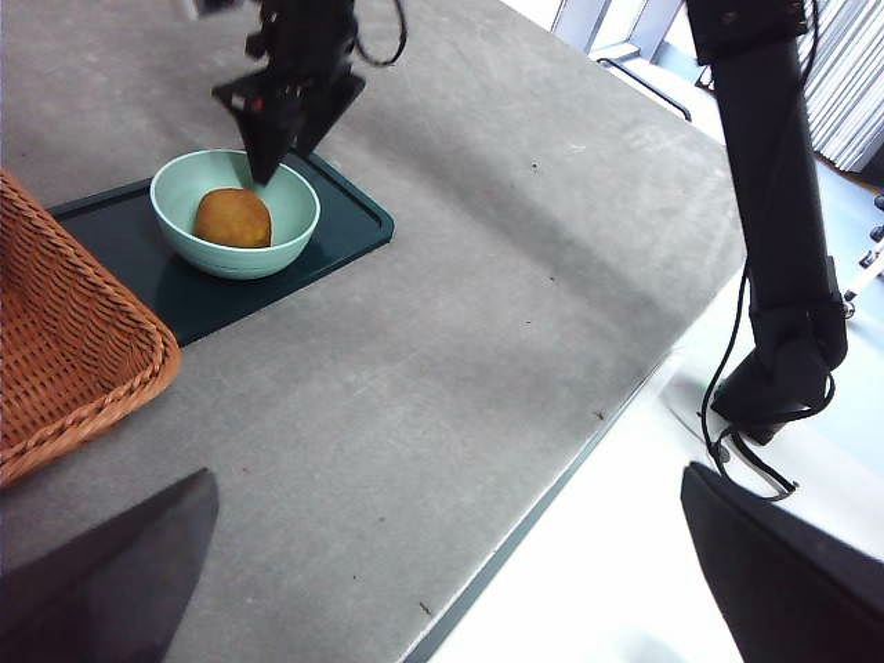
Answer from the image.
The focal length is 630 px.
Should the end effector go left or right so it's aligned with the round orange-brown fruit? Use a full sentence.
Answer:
To grasp the round orange-brown fruit, the jaws have to slide left.
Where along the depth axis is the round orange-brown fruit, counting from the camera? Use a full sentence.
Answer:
In this image, the depth of the round orange-brown fruit is roughly 475 mm.
